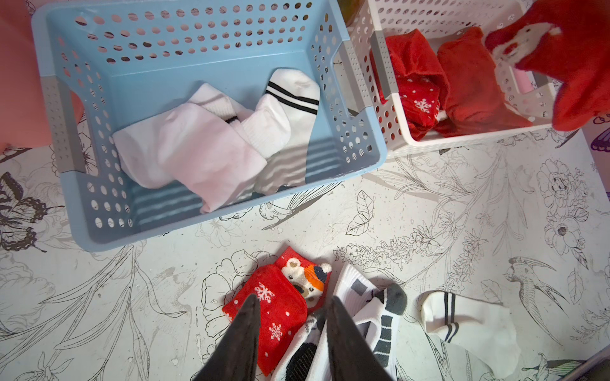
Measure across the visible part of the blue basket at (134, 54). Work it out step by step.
Real size ≈ 29.2 cm
Edges: (52, 132), (357, 63)
Apparent size = √((357 − 52)² + (132 − 63)²) = 313 px
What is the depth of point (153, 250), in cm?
24.6
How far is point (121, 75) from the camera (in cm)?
26.6
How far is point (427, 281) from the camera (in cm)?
31.8
